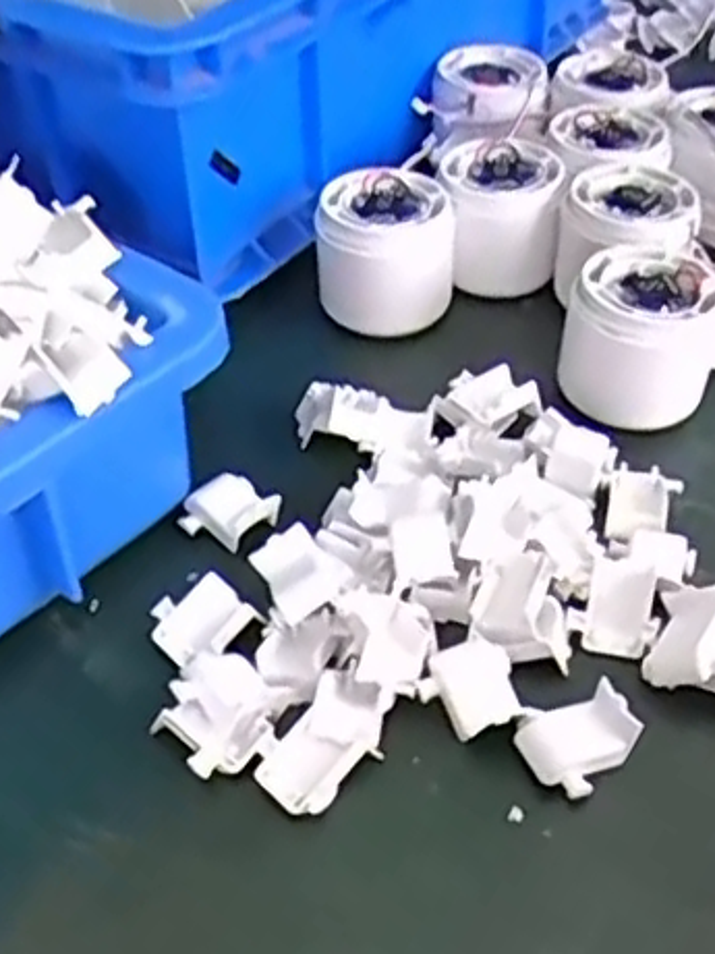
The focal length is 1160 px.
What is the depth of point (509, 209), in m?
0.497
